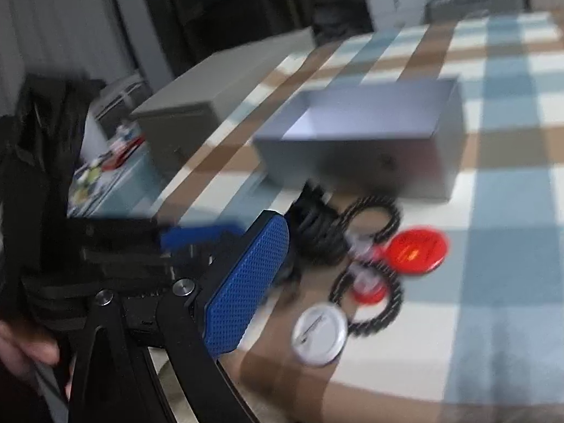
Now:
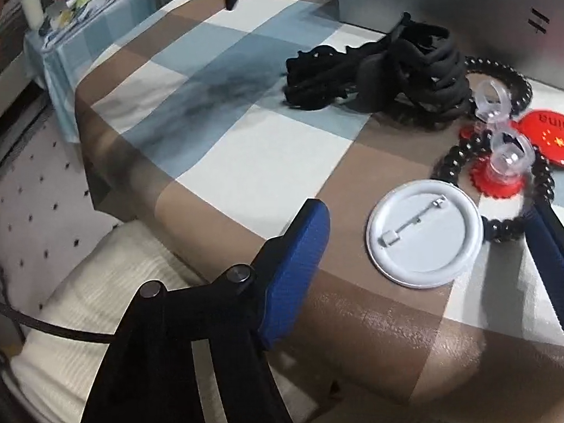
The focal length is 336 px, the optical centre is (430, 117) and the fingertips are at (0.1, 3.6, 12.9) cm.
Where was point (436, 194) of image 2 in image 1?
[321, 312]
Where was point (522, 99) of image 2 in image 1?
[392, 225]
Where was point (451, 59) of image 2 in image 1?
[317, 222]
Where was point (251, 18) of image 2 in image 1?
[220, 199]
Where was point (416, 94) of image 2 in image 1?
[305, 251]
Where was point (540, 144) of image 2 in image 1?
[395, 263]
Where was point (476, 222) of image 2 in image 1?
[342, 326]
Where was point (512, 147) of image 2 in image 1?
[366, 272]
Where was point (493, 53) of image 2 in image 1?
[373, 189]
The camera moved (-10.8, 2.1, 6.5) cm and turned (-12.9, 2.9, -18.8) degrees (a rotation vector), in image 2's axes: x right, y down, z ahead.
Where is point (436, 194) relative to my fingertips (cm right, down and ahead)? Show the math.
In image 1: (321, 312)
Lens distortion: too large to triangulate
Estimated depth ≈ 13.1 cm
Right of the camera = (x - centre x) × depth / focal length = (436 - 430) × 13.1 / 336 = 0.2 cm
Down from the camera = (y - centre y) × depth / focal length = (194 - 117) × 13.1 / 336 = 3.0 cm
From the fingertips = (right, down, depth) - fingertips = (0.2, 3.0, 13.1) - (0.1, 3.6, 12.9) = (0.1, -0.6, 0.2) cm
Would the fingertips close on that exact spot? yes
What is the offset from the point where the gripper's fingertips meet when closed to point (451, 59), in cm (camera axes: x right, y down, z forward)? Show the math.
In image 1: (317, 222)
Lens distortion: too large to triangulate
Estimated depth ≈ 14.1 cm
Right of the camera = (x - centre x) × depth / focal length = (451 - 430) × 14.1 / 336 = 0.9 cm
Down from the camera = (y - centre y) × depth / focal length = (59 - 117) × 14.1 / 336 = -2.4 cm
From the fingertips = (right, down, depth) - fingertips = (0.9, -2.4, 14.1) - (0.1, 3.6, 12.9) = (0.8, -6.0, 1.2) cm
Would the fingertips close on that exact spot? no
